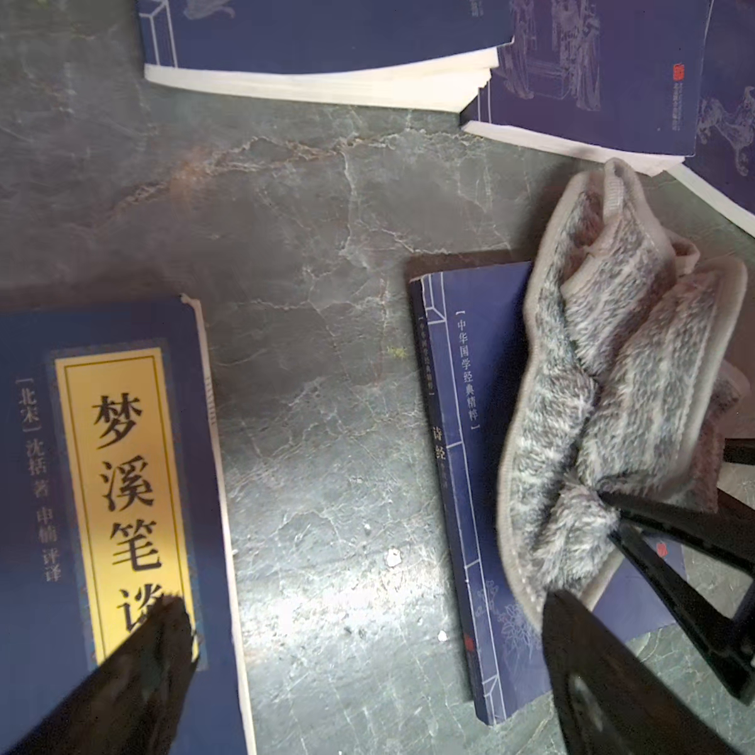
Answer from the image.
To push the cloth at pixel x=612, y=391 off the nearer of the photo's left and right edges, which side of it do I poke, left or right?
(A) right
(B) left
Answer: B
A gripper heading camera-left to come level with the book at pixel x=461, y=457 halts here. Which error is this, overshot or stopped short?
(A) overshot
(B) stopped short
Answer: A
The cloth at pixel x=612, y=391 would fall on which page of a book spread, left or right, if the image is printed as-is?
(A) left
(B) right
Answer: B
